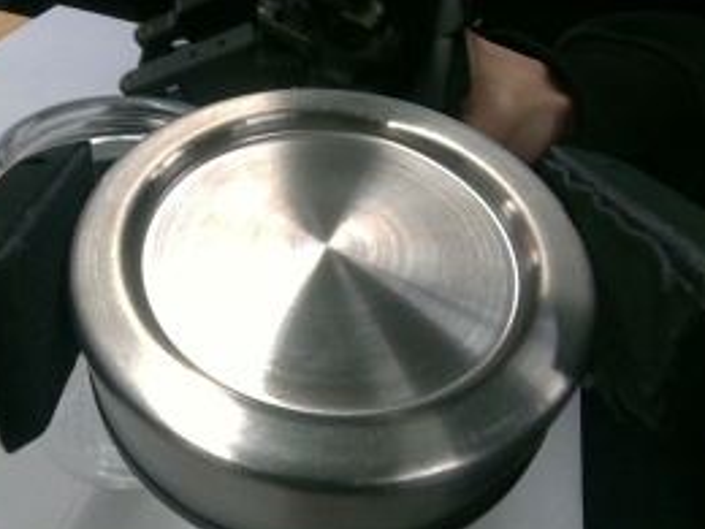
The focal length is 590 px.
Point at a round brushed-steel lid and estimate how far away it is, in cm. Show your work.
Location: (332, 272)
Edge pixels: (94, 370), (566, 217)
Apparent size = sqrt((566 - 94)**2 + (370 - 217)**2) = 496 px
Actual size ~ 7.2 cm
Distance = focal length * actual size / apparent size = 590 * 7.2 / 496 = 8.6 cm
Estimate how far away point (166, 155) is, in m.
0.100
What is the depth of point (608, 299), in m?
0.088
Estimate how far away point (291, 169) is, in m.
0.101
